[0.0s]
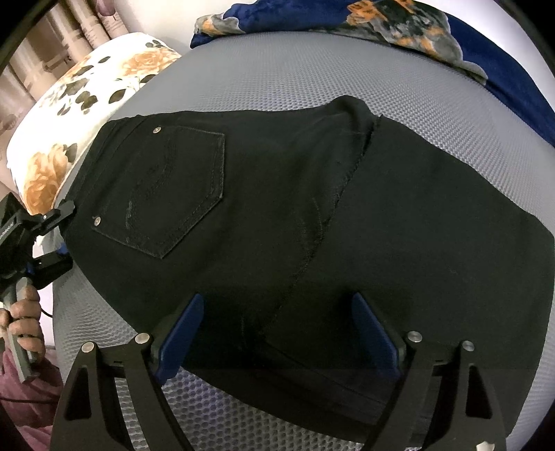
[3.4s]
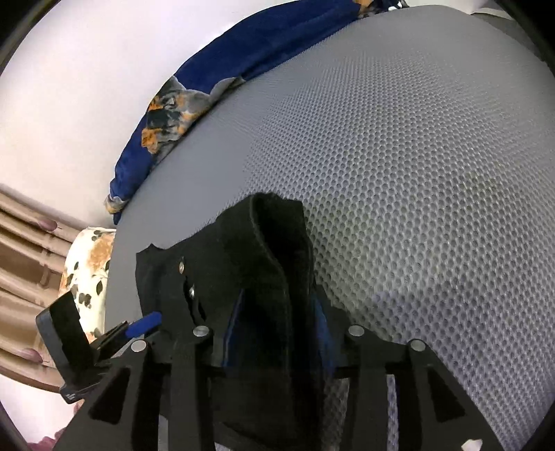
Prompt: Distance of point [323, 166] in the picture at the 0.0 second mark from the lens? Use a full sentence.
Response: In camera coordinates, point [323, 166] in the picture at the 0.0 second mark has a depth of 146 mm.

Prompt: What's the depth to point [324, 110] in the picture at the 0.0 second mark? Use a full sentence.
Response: From where the picture was taken, point [324, 110] in the picture at the 0.0 second mark is about 172 mm away.

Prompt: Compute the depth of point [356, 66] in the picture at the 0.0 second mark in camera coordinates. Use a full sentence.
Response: The photo places point [356, 66] in the picture at the 0.0 second mark at a depth of 212 mm.

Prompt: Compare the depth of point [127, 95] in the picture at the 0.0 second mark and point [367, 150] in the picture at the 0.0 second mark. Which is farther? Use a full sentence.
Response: Ranking point [127, 95] in the picture at the 0.0 second mark and point [367, 150] in the picture at the 0.0 second mark by depth, the farther comes out as point [127, 95] in the picture at the 0.0 second mark.

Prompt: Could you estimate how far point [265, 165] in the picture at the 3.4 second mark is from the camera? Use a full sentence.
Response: Judging by eye, point [265, 165] in the picture at the 3.4 second mark is 217 mm from the camera.

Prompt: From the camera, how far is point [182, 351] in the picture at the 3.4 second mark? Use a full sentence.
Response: The depth of point [182, 351] in the picture at the 3.4 second mark is 65 mm.

